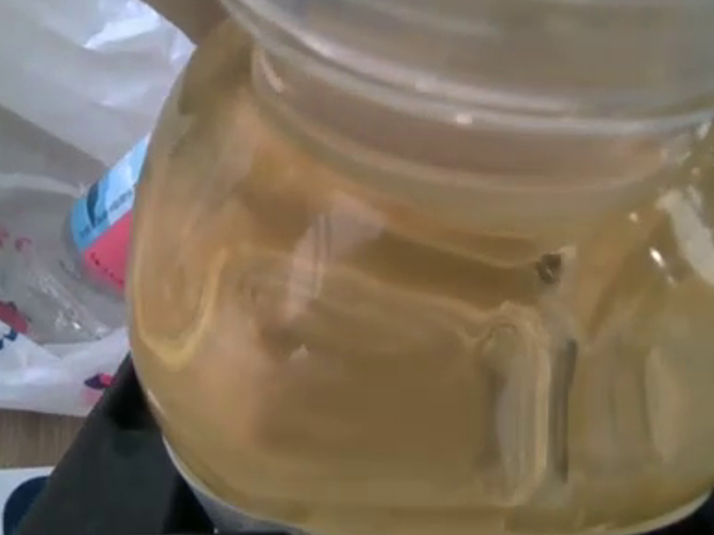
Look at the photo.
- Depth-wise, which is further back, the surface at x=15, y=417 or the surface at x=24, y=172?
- the surface at x=24, y=172
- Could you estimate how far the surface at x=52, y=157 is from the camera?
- approximately 33 cm
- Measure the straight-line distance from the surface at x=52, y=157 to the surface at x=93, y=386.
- approximately 17 cm
